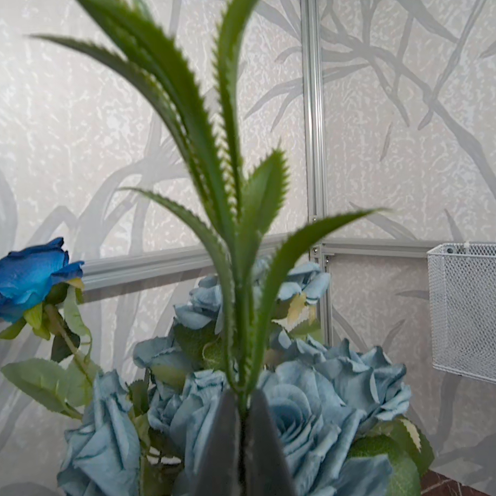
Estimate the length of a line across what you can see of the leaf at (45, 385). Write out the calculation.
Actual span ~ 2.9 cm
Opposite edges: (40, 403), (52, 361)
Span in the image = sqrt((52 - 40)**2 + (403 - 361)**2) = 44 px
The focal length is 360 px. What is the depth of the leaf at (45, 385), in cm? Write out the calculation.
Distance from the camera = focal length * actual span / span in the image = 360 * 2.9 / 44 = 23.7 cm
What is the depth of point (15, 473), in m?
0.403
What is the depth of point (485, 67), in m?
0.631
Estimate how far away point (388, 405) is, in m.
0.203
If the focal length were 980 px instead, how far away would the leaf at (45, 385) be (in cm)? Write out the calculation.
Distance from the camera = focal length * actual span / span in the image = 980 * 2.9 / 44 = 64.6 cm
